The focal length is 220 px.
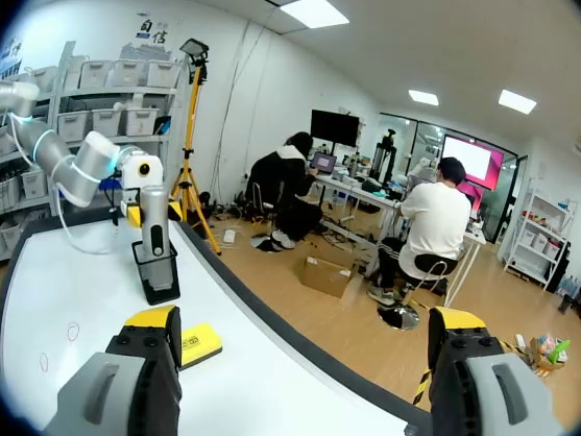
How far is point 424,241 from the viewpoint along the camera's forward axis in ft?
3.583

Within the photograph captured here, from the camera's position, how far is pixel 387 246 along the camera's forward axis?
1530 mm

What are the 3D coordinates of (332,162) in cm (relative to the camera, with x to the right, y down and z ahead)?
(42.9, -57.9, 220.4)

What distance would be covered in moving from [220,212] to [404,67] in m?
3.599

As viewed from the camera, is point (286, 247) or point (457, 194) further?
point (286, 247)

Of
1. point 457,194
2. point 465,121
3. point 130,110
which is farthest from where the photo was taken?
point 465,121

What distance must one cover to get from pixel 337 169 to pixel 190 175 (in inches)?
59.24

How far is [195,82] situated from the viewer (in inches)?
57.28

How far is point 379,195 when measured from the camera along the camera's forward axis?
5.830 feet

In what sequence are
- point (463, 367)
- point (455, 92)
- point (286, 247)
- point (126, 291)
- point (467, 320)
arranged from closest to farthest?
point (463, 367), point (467, 320), point (126, 291), point (286, 247), point (455, 92)

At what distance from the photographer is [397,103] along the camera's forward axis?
4567 millimetres

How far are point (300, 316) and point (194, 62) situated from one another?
2144 mm

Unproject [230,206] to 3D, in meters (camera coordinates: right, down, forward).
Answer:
(-0.793, -0.155, 2.807)

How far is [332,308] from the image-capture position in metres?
1.509

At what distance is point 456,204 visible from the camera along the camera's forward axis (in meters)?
1.005

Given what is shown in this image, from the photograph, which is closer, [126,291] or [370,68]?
[126,291]

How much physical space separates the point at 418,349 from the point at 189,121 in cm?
248.7

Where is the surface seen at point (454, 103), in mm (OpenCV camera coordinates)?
(3271, -2327, 3081)

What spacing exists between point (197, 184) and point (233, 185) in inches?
21.37

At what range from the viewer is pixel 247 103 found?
103.90 inches

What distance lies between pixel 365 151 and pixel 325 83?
2.280 m

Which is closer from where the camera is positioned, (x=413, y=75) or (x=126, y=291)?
(x=126, y=291)

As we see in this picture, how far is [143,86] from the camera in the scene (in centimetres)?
131.8
